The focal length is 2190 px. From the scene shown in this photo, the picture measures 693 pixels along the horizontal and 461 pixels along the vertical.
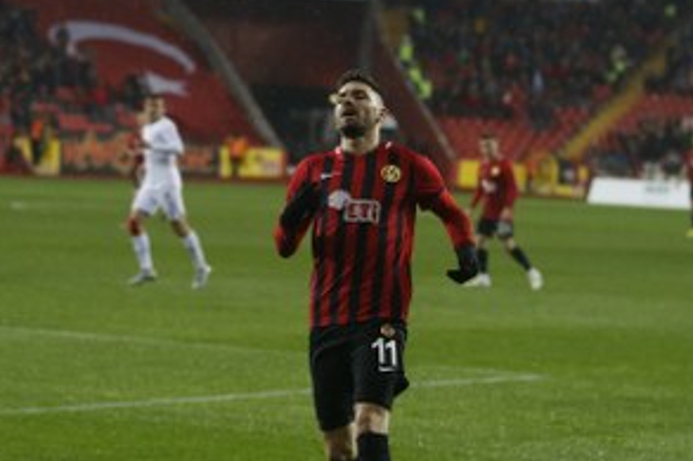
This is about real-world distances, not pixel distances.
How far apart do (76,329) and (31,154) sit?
1648 inches

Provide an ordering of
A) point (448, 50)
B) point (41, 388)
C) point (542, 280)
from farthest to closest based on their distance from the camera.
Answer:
point (448, 50)
point (542, 280)
point (41, 388)

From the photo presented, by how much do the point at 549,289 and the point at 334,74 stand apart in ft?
165

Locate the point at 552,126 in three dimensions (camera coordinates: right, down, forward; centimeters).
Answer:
(657, -332, 6966)

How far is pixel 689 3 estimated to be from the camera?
73263mm

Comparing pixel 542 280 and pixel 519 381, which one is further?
pixel 542 280

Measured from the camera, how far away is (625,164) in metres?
65.5

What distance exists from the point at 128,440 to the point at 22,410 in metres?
1.58

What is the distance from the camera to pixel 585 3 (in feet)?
251

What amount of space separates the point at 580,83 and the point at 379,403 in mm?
62131

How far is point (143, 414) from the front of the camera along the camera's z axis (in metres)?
15.3

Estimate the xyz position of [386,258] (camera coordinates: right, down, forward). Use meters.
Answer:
(0.19, 0.13, 10.38)

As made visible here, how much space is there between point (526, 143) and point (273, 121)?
1235 centimetres

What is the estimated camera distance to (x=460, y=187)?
66224mm

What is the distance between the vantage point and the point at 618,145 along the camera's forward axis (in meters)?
66.8

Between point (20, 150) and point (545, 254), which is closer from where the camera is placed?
point (545, 254)

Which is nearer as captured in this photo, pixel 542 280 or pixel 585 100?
pixel 542 280

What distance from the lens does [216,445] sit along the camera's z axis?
549 inches

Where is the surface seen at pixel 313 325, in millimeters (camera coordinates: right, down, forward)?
(-158, 453, 10485)

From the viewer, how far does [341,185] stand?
10.4 m

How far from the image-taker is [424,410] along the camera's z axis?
16092 mm

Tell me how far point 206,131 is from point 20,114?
8033mm

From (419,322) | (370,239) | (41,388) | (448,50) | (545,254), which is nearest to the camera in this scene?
(370,239)
